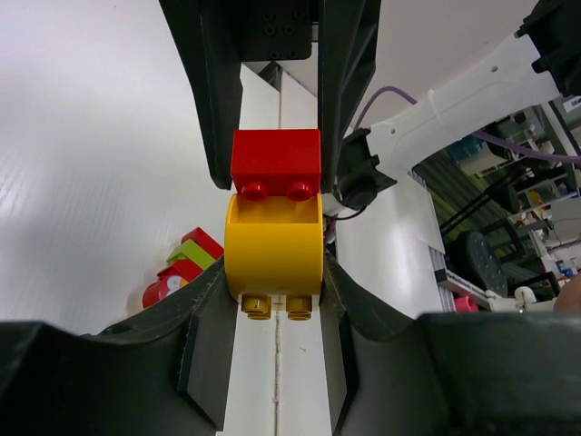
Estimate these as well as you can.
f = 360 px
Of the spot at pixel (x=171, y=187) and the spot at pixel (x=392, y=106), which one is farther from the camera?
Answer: spot at pixel (x=392, y=106)
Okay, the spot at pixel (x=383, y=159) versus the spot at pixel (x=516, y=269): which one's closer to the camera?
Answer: spot at pixel (x=383, y=159)
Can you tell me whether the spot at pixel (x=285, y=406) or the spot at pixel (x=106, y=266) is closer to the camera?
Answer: spot at pixel (x=106, y=266)
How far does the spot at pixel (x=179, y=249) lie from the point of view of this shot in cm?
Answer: 36.5
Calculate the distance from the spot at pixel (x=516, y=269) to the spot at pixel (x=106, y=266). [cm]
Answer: 235.8
